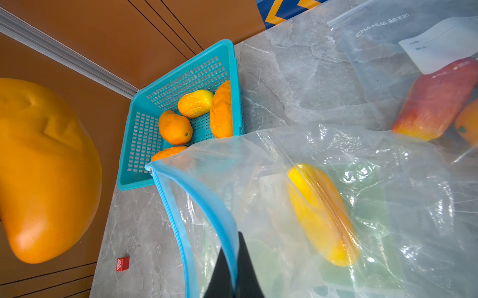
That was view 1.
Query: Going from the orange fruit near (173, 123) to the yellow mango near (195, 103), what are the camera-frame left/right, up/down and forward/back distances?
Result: Right 5.3 cm / up 4.8 cm / forward 0.7 cm.
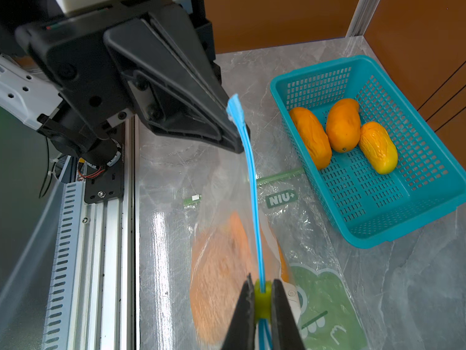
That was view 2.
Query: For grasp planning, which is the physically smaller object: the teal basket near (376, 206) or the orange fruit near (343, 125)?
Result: The orange fruit.
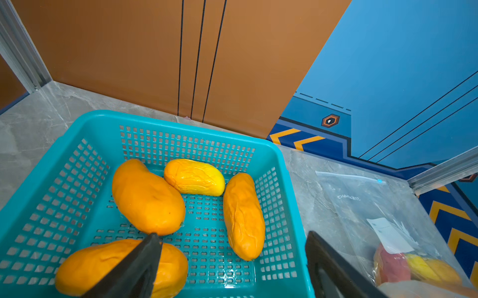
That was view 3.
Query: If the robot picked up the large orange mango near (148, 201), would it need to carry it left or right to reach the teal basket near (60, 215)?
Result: Left.
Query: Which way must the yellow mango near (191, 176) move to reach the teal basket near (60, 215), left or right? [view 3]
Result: Left.
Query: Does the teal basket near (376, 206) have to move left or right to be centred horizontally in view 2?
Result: Left.
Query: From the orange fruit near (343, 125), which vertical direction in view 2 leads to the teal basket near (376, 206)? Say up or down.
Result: Down.
